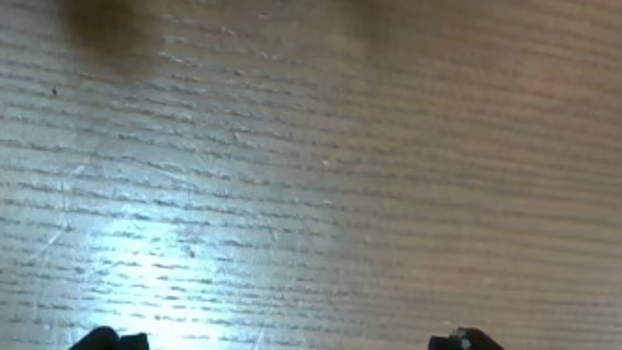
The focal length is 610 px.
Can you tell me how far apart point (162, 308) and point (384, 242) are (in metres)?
0.061

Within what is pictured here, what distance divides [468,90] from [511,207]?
0.039 m

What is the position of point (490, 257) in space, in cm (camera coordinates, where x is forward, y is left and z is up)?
(17.8, -5.2, -2.4)

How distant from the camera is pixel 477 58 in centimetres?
15.2

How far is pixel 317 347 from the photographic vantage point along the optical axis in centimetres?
17.6

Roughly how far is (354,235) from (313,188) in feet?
0.062

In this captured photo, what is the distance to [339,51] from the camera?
0.142 meters

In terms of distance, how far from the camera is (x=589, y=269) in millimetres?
190

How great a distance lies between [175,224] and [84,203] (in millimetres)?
22

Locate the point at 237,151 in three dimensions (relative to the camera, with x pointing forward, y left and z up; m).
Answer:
(0.146, 0.018, 0.006)

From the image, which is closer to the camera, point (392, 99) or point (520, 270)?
point (392, 99)

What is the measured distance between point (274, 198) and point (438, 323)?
68 millimetres

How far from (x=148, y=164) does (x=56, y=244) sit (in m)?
0.030

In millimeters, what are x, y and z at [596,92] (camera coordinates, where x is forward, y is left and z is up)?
(164, -77, 22)

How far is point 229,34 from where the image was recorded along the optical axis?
134 mm

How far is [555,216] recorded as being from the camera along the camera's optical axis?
0.178 metres

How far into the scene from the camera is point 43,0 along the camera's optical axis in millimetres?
122

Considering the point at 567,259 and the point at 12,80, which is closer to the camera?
the point at 12,80

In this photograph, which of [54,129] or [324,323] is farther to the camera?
[324,323]

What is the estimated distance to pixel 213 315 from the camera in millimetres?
163

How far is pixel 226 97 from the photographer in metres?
0.140

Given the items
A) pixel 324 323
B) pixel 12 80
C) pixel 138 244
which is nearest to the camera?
pixel 12 80

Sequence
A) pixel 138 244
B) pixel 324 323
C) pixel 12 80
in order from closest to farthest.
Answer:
pixel 12 80 < pixel 138 244 < pixel 324 323
